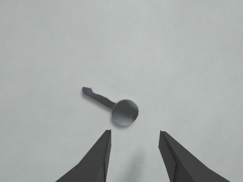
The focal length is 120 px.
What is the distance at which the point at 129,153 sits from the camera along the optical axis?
0.425ft

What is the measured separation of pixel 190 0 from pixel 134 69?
0.081 m

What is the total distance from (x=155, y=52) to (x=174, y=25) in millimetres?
29

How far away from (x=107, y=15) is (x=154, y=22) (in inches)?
1.61

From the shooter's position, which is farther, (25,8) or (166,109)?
(166,109)

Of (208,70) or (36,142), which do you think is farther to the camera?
(208,70)

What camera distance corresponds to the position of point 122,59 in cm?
10.8

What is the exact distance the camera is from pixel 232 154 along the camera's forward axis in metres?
0.167

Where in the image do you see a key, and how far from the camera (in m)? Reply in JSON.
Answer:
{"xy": [117, 108], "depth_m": 0.113}

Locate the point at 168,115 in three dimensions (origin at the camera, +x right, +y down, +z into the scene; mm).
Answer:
(50, 27, 131)

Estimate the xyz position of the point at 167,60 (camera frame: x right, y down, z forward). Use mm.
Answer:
(44, -29, 118)

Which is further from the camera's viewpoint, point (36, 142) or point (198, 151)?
point (198, 151)

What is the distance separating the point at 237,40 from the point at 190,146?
0.129 metres

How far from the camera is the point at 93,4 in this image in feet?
0.311

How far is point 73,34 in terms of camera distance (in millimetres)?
96

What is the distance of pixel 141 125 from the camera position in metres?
0.126

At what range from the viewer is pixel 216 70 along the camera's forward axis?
5.23 inches

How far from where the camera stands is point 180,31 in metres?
0.115
